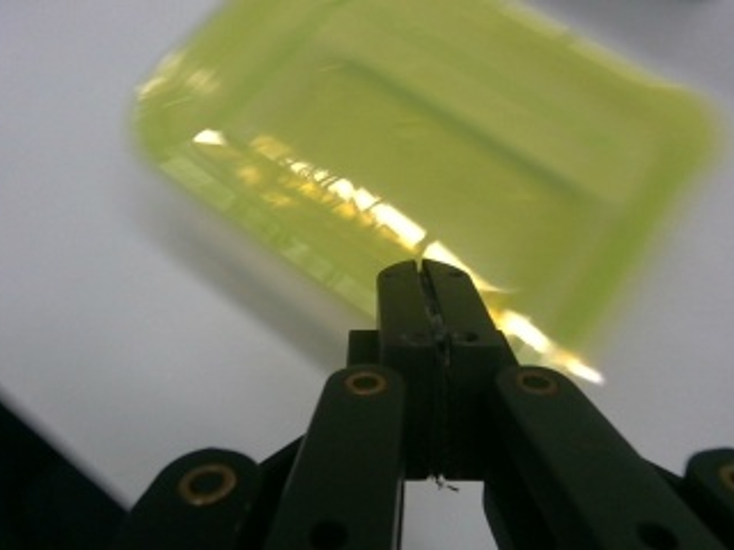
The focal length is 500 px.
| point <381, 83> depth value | 21.4cm |
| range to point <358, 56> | 21.9cm |
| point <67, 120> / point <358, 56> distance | 12.9cm |
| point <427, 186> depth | 19.8cm |
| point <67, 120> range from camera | 21.6cm |
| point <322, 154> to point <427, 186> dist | 4.5cm |
